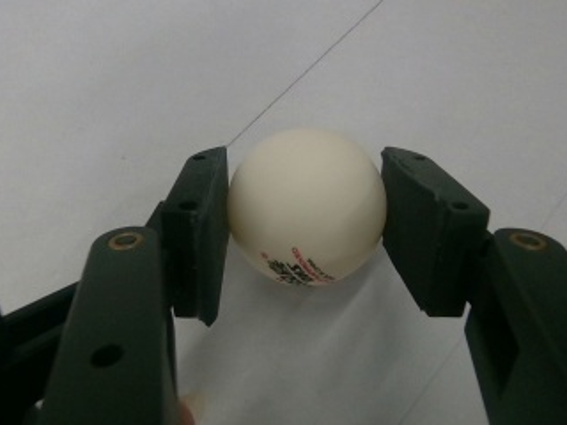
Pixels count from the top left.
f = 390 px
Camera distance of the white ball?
about 82 mm

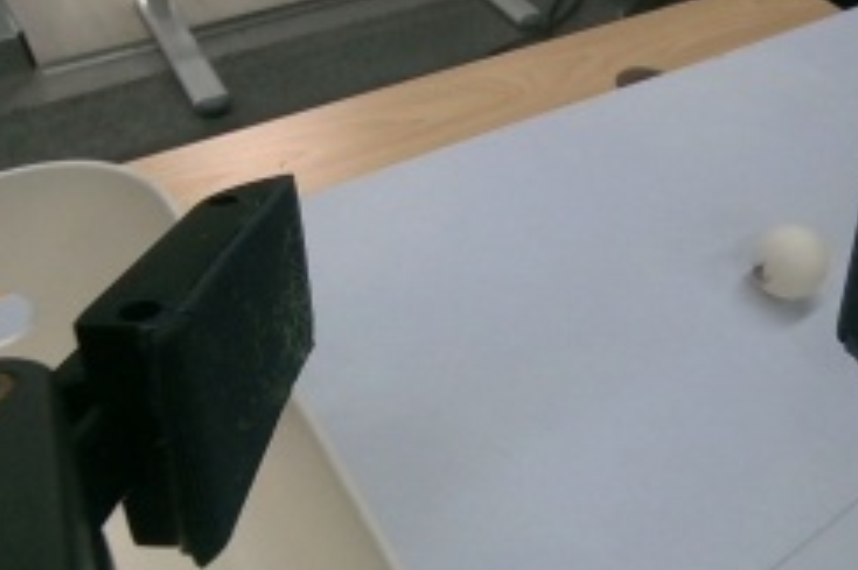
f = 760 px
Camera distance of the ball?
about 390 mm

